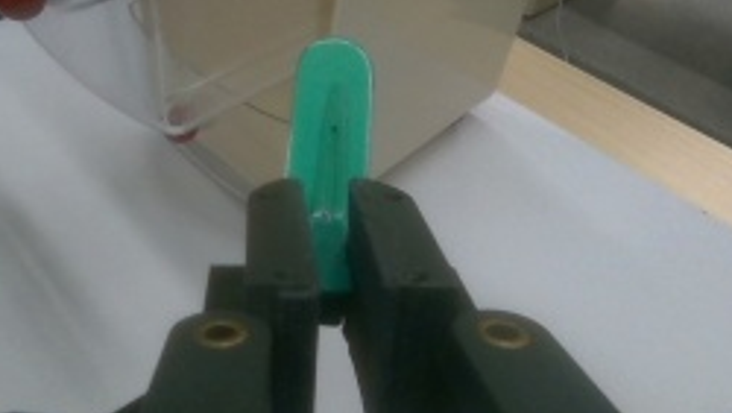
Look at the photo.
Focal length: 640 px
**Say how far the point at (x=493, y=7) is from the point at (x=349, y=133). In centimetres, please. Reply in plain English.**
About 20.4 cm, straight-line.

**Does this frame include the green strip?**
yes

**the depth at the point at (x=423, y=285) in centimetres? Reply in plain English.**
Estimated at 7.6 cm.

